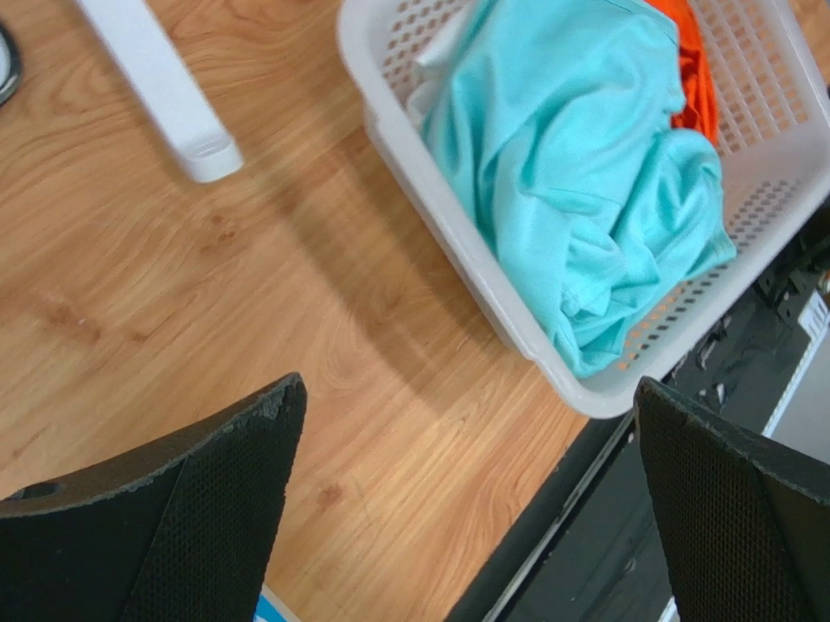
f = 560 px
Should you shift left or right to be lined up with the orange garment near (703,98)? right
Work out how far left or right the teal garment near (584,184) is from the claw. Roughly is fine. right: 6 cm
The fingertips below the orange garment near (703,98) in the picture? yes
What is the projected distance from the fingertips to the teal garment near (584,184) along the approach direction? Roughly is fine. approximately 18 cm
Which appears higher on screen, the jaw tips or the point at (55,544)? the jaw tips
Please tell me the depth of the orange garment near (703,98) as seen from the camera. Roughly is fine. approximately 44 cm
